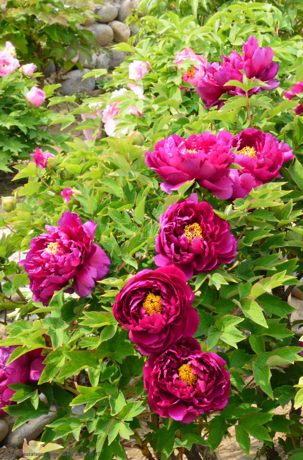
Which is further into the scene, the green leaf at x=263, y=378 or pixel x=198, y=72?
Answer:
Pixel x=198, y=72
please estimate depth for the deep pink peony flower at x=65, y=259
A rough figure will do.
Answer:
102 cm
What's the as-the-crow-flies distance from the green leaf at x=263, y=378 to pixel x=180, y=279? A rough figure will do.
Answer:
23 cm
